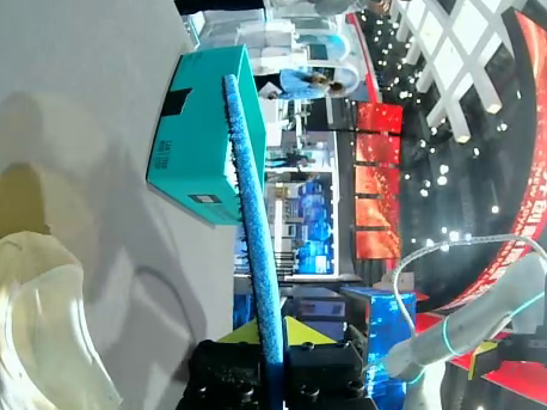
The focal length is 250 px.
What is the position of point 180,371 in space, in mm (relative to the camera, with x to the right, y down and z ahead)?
(-205, 347, 428)

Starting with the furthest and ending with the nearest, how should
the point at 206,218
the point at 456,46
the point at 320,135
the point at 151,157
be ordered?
the point at 320,135 → the point at 456,46 → the point at 206,218 → the point at 151,157

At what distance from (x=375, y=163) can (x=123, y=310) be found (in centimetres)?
673.2

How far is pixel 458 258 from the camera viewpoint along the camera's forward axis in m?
4.095

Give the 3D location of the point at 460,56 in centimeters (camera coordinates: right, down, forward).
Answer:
(366.7, -313.8, 339.6)

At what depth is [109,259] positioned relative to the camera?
0.282 meters

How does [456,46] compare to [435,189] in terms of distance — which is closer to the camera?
[456,46]

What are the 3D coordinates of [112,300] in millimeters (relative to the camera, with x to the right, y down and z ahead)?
(-222, 124, 276)

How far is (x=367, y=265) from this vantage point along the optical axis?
574.6cm

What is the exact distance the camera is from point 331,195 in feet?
20.037

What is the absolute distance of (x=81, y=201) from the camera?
235 millimetres

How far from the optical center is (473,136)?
390.2 cm

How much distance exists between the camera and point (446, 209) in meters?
4.720

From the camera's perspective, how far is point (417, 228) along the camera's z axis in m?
5.601

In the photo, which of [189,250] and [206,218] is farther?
[206,218]

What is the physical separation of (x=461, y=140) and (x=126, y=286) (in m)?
5.853

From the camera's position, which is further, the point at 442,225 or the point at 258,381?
the point at 442,225

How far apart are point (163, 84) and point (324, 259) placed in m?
5.806

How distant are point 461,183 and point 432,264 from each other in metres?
1.956

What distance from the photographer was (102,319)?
247 millimetres

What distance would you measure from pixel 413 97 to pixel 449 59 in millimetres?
1951

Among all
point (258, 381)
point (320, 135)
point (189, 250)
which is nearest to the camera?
point (258, 381)

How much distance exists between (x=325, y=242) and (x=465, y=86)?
490.9 centimetres
